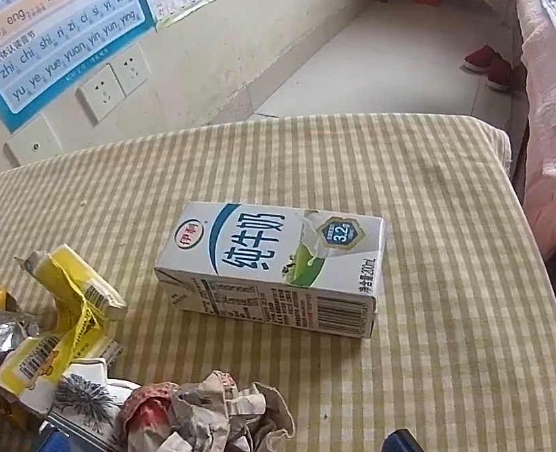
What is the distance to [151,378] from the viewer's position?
19.9 cm

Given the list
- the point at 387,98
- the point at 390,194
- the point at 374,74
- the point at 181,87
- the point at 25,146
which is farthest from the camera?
the point at 374,74

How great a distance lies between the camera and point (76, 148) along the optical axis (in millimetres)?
712

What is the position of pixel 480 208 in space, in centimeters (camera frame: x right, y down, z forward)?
(13.5, -1.8, 25.4)

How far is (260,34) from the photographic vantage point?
115.3cm

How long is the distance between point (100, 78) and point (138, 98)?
115mm

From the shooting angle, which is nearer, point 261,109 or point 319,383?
point 319,383

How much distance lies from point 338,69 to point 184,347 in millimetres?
1330

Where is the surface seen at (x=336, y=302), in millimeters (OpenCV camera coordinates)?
(26, 33, 182)

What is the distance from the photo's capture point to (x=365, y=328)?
0.628ft

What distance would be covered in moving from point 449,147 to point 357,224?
147 mm

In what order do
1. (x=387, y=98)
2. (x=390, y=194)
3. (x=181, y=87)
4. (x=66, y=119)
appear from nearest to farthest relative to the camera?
(x=390, y=194), (x=66, y=119), (x=181, y=87), (x=387, y=98)

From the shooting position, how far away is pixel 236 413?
139 mm

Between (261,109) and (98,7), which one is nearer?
(98,7)

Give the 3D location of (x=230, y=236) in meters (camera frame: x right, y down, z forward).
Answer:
(-0.024, 0.005, 0.208)

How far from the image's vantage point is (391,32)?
1.59m

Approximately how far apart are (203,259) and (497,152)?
0.27m

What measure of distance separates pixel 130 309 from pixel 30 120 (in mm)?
553

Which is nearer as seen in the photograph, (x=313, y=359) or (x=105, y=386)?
(x=105, y=386)

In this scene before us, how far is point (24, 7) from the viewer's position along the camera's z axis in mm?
524

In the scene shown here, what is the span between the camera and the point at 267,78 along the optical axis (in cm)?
123.5

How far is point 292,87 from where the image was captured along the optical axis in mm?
1298

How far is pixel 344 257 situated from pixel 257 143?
16.4 centimetres
